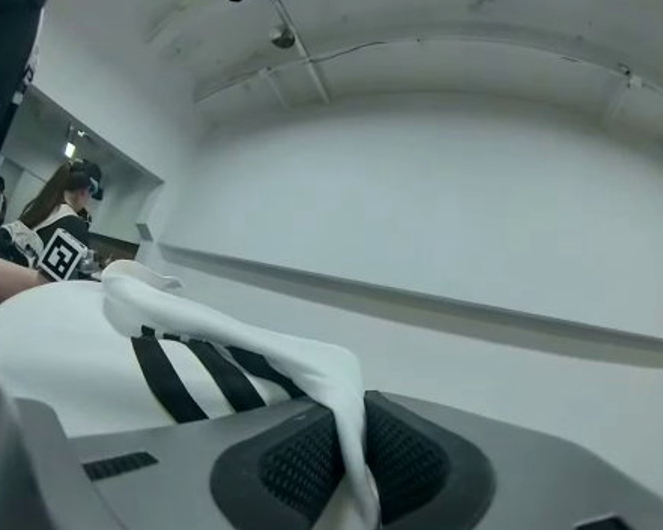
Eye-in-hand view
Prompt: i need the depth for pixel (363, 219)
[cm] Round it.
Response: About 135 cm.

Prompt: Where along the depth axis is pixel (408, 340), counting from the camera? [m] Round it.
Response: About 1.13 m.

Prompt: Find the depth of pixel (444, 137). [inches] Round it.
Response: About 52 in.

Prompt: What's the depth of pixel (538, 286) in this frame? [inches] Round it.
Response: About 33 in.

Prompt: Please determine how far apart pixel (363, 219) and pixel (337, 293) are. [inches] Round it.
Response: About 19 in.

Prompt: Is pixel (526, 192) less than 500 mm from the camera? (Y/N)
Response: N.

